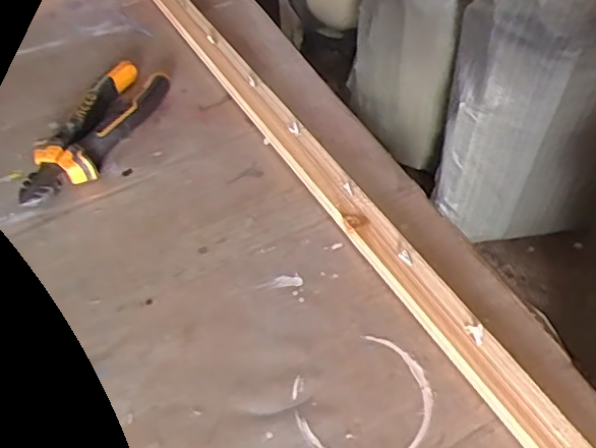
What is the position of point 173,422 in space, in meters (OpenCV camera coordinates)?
(-0.068, 0.108, 0.321)

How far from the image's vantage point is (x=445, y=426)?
0.313 meters

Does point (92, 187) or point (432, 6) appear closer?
point (92, 187)

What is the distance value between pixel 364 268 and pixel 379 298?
0.023 m

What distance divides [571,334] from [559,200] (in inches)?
11.85

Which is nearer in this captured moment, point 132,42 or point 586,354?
point 132,42

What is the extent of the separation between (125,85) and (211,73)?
7.0 centimetres

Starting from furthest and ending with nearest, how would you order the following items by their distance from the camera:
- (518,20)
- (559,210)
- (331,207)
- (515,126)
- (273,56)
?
(559,210) → (515,126) → (518,20) → (273,56) → (331,207)

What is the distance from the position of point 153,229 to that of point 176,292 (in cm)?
5.4

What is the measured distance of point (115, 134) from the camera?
43.4cm

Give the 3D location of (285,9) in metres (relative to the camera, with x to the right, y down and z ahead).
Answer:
(-0.033, -0.557, 1.529)

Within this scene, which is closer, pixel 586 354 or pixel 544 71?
pixel 544 71

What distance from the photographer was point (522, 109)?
969 millimetres

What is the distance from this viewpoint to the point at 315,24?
1484 mm

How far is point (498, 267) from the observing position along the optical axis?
4.111 ft

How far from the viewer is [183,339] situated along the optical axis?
34.9 cm

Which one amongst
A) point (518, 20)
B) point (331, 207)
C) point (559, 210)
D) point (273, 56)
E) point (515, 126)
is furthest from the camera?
point (559, 210)

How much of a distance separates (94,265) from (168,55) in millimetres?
210

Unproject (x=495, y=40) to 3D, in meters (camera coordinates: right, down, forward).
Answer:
(0.303, -0.281, 0.900)

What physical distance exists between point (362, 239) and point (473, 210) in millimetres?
831

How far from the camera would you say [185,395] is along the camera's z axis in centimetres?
32.9

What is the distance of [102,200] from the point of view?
0.413m

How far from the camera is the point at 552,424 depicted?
0.974 feet
